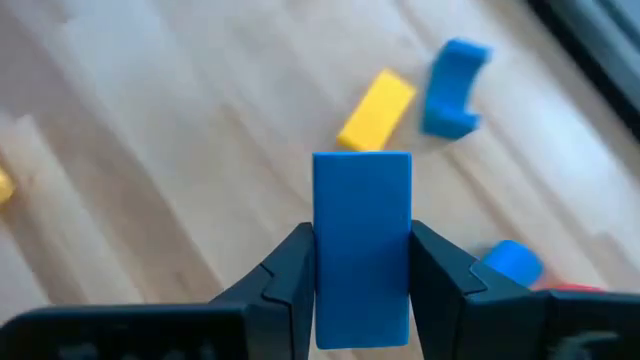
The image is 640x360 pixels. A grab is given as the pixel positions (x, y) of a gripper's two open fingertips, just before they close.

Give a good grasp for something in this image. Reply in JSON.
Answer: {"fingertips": [[402, 54], [500, 99]]}

